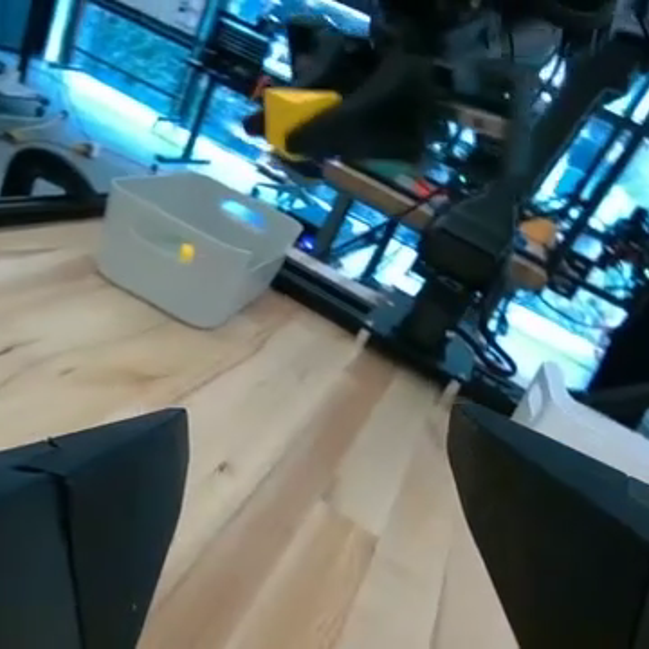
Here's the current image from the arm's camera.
The yellow block at (294, 105) closer than 40 cm to the fingertips? Return a boolean. true
